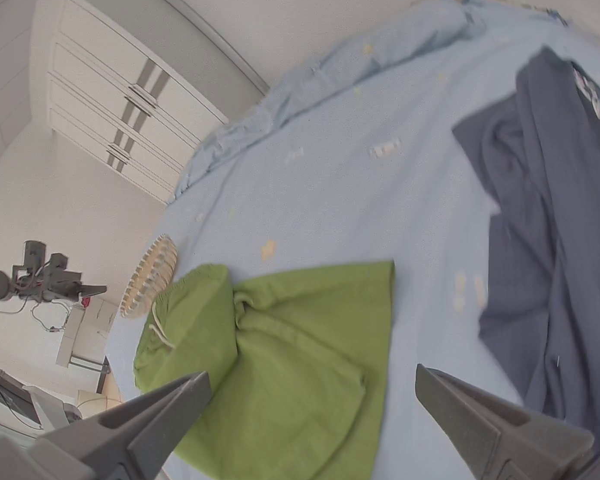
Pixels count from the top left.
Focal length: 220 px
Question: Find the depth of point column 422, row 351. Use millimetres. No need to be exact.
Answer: About 155 mm.

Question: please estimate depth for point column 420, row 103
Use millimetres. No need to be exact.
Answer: About 321 mm.

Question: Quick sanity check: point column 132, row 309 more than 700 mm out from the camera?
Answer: No.

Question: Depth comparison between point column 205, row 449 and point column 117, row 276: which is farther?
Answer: Point column 117, row 276.

